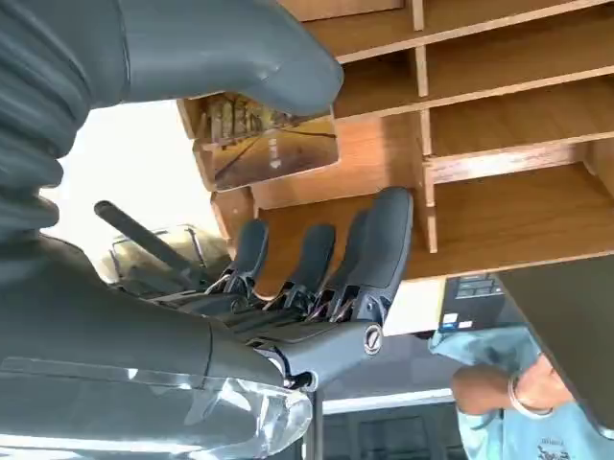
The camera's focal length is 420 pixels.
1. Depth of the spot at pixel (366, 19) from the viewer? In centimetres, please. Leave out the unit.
17.8
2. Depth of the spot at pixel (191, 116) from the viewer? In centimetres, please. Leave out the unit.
18.1
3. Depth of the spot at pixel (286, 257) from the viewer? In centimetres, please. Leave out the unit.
23.8
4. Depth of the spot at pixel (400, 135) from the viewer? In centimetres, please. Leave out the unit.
22.7
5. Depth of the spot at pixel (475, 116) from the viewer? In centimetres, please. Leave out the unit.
20.0
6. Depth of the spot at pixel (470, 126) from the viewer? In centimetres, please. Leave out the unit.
19.7
